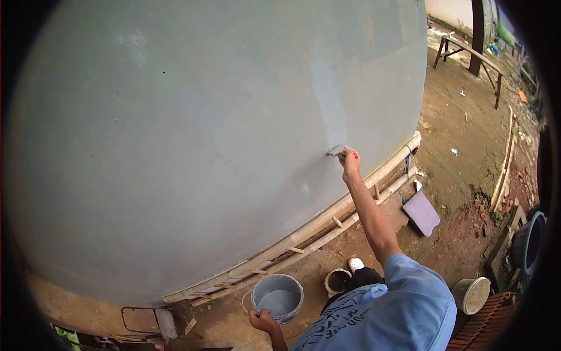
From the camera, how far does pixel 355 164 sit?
55.7 centimetres

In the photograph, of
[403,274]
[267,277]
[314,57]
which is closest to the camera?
[403,274]

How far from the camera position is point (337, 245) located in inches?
57.85

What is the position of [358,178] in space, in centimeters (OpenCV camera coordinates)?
(24.8, 2.3, 52.3)

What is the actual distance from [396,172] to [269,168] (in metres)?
1.511

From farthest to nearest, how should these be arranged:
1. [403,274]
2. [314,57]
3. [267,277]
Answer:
1. [267,277]
2. [314,57]
3. [403,274]

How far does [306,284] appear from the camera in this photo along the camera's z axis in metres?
1.409

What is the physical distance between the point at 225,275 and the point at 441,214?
2.061 meters

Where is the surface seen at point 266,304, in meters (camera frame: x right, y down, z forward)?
(-0.056, 0.592, 0.633)

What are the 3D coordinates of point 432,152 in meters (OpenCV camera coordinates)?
(1.722, -0.209, 1.472)

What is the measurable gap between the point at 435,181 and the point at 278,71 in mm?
1924

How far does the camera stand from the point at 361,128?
74.9 centimetres

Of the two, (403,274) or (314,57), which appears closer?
(403,274)

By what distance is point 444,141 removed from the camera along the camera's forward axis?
141.9 centimetres

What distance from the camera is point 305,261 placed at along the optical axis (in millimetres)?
1502

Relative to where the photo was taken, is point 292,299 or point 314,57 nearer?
point 314,57

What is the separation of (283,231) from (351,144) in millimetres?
727

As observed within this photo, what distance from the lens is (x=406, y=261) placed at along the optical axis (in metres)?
0.275

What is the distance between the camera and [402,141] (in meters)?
1.078

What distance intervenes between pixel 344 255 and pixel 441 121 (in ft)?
6.692

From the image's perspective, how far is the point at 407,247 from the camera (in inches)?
46.39

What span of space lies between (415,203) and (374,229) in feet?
4.203
